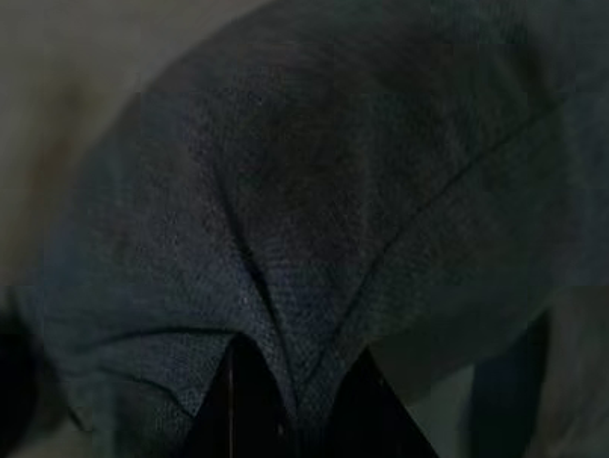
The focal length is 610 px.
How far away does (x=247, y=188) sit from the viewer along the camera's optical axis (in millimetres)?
89

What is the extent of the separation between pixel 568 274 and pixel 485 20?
0.195 ft

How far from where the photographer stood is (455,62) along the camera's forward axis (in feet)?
0.401

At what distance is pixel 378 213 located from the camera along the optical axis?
0.312ft

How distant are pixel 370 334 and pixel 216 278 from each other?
23mm

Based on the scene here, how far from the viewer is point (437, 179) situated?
0.357 ft

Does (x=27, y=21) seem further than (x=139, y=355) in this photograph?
Yes

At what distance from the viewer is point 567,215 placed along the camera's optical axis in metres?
0.140

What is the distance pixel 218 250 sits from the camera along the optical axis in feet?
0.286

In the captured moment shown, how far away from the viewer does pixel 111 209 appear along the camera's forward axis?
107 mm

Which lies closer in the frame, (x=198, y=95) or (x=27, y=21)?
(x=198, y=95)

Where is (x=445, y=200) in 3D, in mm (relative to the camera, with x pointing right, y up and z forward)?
(24, 5, 109)

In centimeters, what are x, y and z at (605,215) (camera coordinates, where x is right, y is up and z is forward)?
(6.8, 0.3, 14.9)

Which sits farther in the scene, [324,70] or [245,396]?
[324,70]

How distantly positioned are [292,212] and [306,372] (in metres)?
0.023

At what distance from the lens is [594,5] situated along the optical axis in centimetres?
14.5

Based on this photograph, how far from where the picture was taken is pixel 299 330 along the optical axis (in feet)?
0.267

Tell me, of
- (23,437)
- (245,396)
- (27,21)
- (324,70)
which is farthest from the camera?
(27,21)

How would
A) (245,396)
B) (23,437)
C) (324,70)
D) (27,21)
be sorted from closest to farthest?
(245,396) → (324,70) → (23,437) → (27,21)

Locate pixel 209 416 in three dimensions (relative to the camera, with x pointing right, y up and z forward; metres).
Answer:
(-0.012, -0.023, 0.074)

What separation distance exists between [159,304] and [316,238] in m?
0.029

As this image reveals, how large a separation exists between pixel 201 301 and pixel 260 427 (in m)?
0.024

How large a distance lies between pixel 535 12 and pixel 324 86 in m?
0.060
